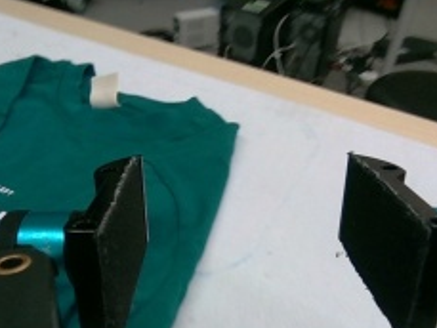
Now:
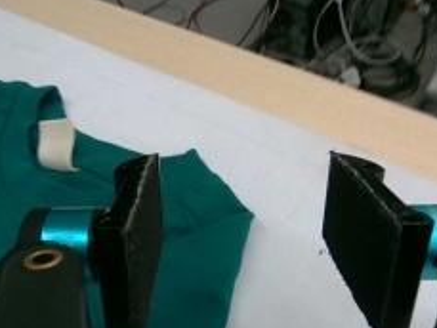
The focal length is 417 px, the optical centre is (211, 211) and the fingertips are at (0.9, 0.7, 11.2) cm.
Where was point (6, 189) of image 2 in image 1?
[69, 118]
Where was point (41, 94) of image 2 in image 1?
[83, 67]
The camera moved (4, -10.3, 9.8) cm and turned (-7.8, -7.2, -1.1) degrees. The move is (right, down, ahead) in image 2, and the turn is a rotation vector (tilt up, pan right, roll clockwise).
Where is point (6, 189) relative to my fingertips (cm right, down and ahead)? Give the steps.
Same point in image 1: (69, 118)
Lens distortion: small
Corrected for the turn = (69, 118) rotated by (7.8, 7.2, 1.1) degrees = (123, 58)
Shift in y = 58 - 189 = -131 px
Pixels from centre = 58 - 211 = -153 px
Depth = (focal length * move down - pixels from centre * move ahead) / shift = (417 * (-10.3) - (-153) * 9.8) / (-131) = (-4295.1 - (-1499.4)) / (-131) = -2795.7 / (-131) = 21.3 cm
Right of the camera = (x - centre x) * depth / focal length = (6 - 211) * 21.3 / 417 = -10.5 cm
Down from the camera = (y - centre y) * depth / focal length = (189 - 211) * 21.3 / 417 = -1.1 cm
Offset = (right, down, depth) - fingertips = (-10.5, -1.1, 21.3) - (0.9, 0.7, 11.2) = (-11.4, -1.8, 10.1) cm
If I closed now, would that point be between the fingertips? no
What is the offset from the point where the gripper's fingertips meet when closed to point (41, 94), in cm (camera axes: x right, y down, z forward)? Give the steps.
Same point in image 1: (83, 67)
Lens distortion: small
Corrected for the turn = (83, 67) rotated by (7.8, 7.2, 1.1) degrees = (136, 3)
Shift in x = 136 - 41 = 95 px
Pixels from centre = 136 - 211 = -75 px
Depth = (focal length * move right - pixels from centre * move ahead) / shift = (417 * 4 - (-75) * 9.8) / 95 = (1668 - (-735)) / 95 = 2403 / 95 = 25.3 cm
Right of the camera = (x - centre x) * depth / focal length = (41 - 211) * 25.3 / 417 = -10.3 cm
Down from the camera = (y - centre y) * depth / focal length = (94 - 211) * 25.3 / 417 = -7.1 cm
Offset = (right, down, depth) - fingertips = (-10.3, -7.1, 25.3) - (0.9, 0.7, 11.2) = (-11.2, -7.8, 14.1) cm
If I closed now, would that point be between the fingertips? no
